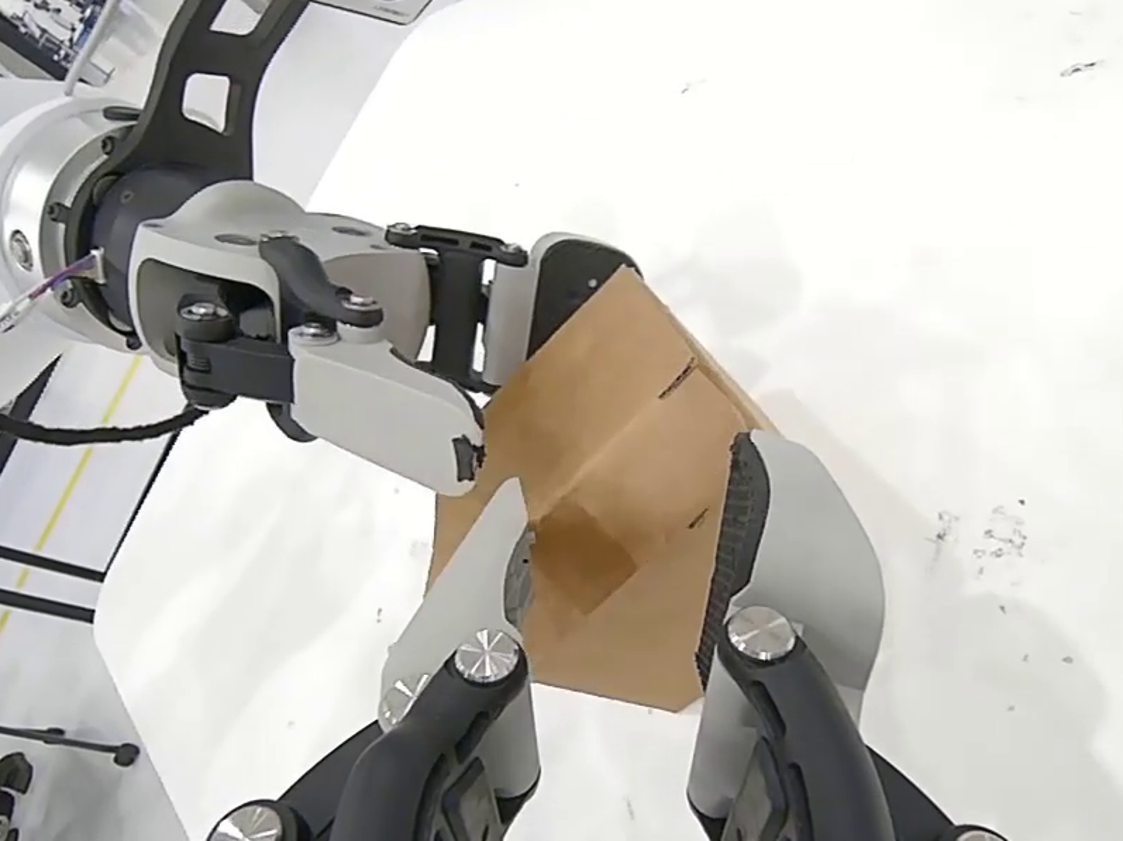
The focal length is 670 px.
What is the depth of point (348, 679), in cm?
31.4
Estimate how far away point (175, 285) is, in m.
0.162
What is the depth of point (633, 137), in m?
0.344
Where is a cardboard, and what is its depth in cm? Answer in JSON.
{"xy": [630, 465], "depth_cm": 15.2}
